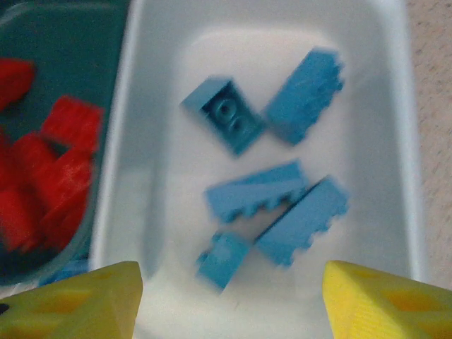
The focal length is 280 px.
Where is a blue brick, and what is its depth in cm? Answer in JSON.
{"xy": [217, 100], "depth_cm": 18.2}
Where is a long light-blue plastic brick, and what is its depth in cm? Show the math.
Position in the image: (291, 233)
Endpoints: (267, 257), (340, 188)
Size in the image = sqrt((340 - 267)^2 + (257 - 188)^2) = 100 px
Physical size ≈ 6.2 cm
Distance from the camera = focal length * physical size / size in the image = 280 * 6.2 / 100 = 17.4 cm
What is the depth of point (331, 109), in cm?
21.0
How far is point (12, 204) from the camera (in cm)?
18.0
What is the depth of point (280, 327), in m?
0.187
